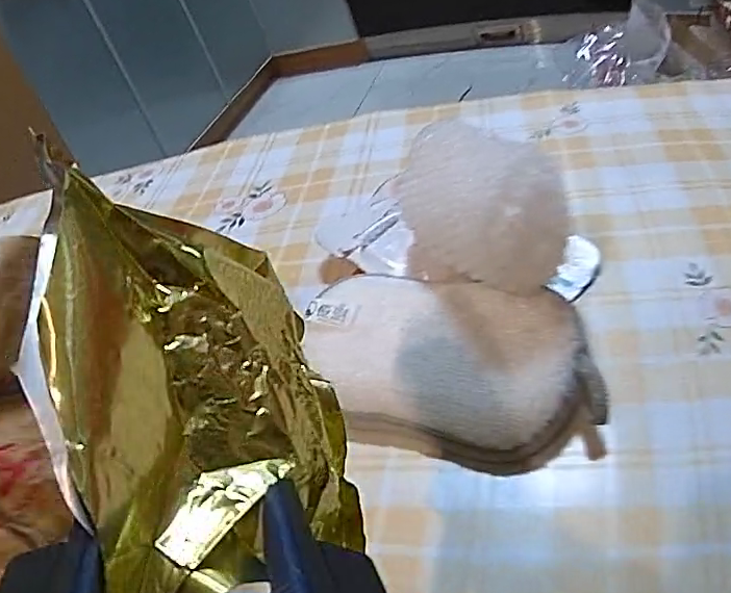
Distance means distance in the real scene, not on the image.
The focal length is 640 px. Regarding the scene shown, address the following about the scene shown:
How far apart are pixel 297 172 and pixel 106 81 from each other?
1061 mm

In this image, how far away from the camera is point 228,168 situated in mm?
587

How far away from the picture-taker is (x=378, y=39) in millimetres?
1999

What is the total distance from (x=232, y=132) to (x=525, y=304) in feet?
5.657

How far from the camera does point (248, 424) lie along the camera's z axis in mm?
130

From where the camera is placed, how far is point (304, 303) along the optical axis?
0.404m

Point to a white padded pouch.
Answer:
(460, 364)

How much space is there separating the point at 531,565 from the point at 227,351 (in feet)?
0.580

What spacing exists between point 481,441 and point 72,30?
1365 mm

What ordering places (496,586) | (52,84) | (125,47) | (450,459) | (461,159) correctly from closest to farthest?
(496,586) → (450,459) → (461,159) → (52,84) → (125,47)

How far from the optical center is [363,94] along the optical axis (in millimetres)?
1878

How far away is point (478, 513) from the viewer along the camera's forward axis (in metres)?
0.268

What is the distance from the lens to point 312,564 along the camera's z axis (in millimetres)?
95

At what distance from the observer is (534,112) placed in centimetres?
51.7

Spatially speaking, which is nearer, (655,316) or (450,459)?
(450,459)

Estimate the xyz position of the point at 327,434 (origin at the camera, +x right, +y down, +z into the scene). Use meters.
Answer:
(-0.008, 0.032, 0.147)

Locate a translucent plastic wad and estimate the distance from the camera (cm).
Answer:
[376,240], 40.5 cm

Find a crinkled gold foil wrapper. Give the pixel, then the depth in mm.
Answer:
(179, 364), 129 mm

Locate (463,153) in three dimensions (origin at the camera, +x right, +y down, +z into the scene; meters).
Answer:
(0.053, -0.073, 0.324)

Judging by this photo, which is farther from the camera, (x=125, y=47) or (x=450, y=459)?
(x=125, y=47)
